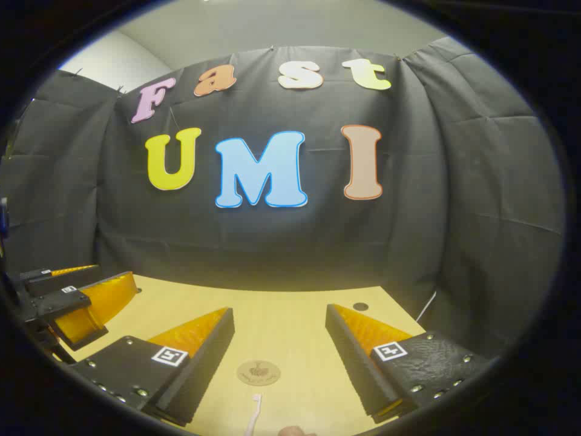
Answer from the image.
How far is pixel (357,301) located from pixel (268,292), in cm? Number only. 33.7
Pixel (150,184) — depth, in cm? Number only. 74.2
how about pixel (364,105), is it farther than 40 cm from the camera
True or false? true
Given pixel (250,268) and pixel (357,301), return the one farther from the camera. pixel (250,268)
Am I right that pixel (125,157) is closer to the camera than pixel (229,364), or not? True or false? false
